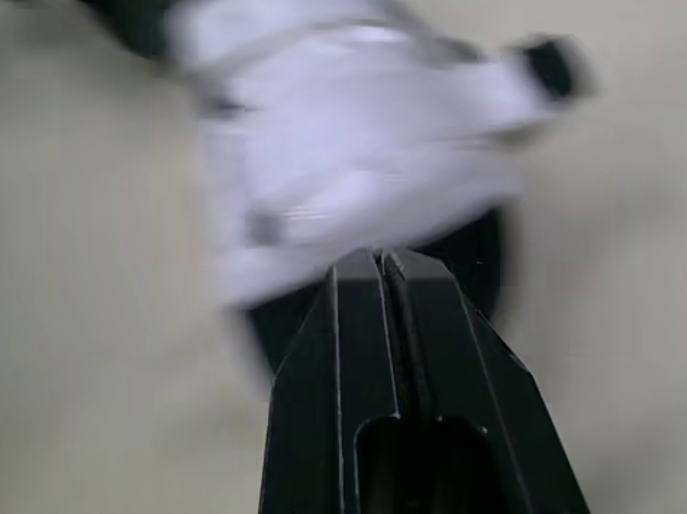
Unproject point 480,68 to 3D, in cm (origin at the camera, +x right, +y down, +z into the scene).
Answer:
(4.4, -6.0, 18.0)

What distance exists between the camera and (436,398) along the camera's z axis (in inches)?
2.46

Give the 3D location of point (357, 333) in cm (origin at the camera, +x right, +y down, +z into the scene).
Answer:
(0.2, 0.9, 6.9)

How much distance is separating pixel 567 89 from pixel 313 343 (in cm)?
14.2

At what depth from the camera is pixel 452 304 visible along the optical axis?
0.238 feet

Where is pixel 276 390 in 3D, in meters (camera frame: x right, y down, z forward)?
(-0.008, 0.015, 0.066)

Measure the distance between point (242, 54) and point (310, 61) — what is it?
0.077ft

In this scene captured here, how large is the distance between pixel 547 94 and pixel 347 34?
65 millimetres

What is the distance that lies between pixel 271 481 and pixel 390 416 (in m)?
0.014

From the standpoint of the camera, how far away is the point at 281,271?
0.146 m

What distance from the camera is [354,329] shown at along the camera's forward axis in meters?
0.070

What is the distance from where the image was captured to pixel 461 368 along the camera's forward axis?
65 millimetres

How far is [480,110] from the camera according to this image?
17.2 cm

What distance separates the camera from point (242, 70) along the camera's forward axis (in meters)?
0.176

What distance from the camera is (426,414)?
0.062m

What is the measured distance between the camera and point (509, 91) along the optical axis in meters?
0.175
